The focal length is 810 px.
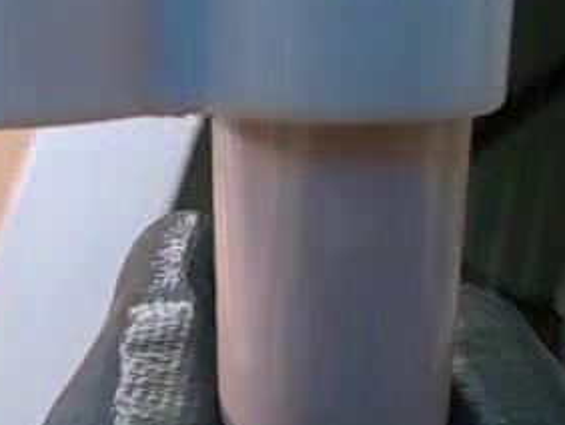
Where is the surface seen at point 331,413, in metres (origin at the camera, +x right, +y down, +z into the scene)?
(0.003, 0.014, 0.058)

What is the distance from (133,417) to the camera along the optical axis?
0.195 feet

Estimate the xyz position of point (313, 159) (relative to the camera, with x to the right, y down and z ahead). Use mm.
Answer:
(2, -4, 56)

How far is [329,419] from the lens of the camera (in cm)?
5.8

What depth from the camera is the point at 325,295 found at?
2.22 inches

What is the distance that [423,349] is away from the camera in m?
0.060

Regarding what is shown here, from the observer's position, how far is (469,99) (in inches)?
2.29

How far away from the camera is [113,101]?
0.191 ft

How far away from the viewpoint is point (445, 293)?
0.061 metres

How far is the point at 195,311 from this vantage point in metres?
0.068

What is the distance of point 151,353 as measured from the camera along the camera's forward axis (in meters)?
0.064
